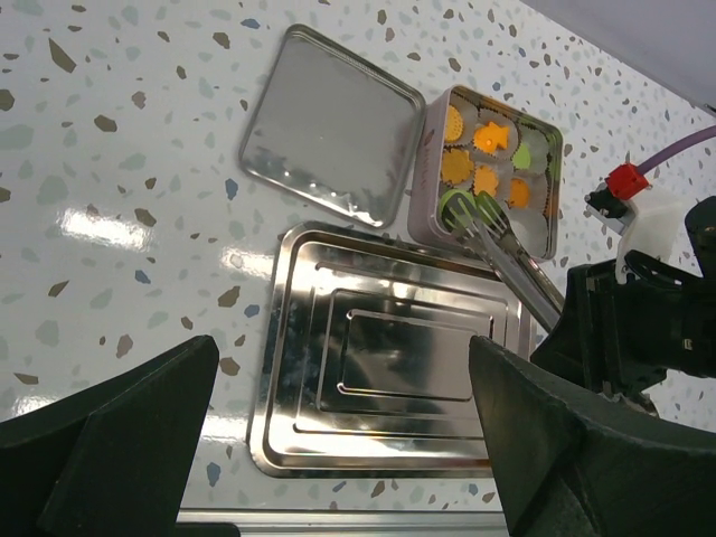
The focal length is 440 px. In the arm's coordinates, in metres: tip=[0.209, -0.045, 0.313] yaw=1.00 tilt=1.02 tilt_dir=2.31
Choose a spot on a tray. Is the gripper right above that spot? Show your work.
Tray: pixel (366, 388)
Spot straight below the gripper: (230, 332)
Error right in the picture ≈ 0.145 m
Error up in the picture ≈ -0.060 m
Picture right, in the arm's axes = (cos(yaw), sin(yaw)) = (cos(1.00), sin(1.00)) = (0.540, 0.841)
Picture up, in the arm's axes = (-sin(yaw), cos(yaw)) = (-0.841, 0.540)
Move = error right · picture right + error up · picture up = 0.145 · (0.540, 0.841) + (-0.060) · (-0.841, 0.540) = (0.129, 0.090) m
Target = tip + move = (0.209, -0.045) + (0.129, 0.090) = (0.338, 0.045) m
Distance to move = √(0.129² + 0.090²) = 0.157 m
Lined up (within 0.02 m)? 0.157 ≥ 0.02, so no
